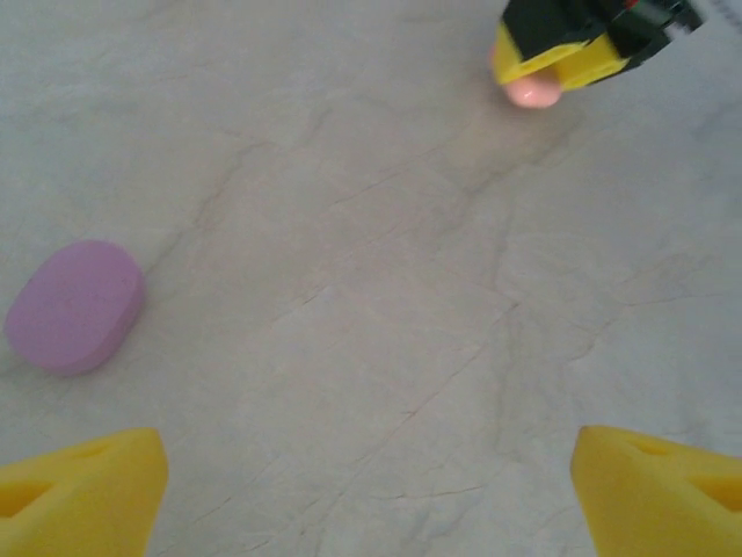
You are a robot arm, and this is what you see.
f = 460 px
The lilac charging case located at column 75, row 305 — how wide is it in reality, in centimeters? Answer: 4.5
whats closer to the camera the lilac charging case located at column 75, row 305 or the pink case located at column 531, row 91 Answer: lilac charging case
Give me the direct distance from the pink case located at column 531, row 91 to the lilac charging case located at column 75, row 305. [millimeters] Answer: 311
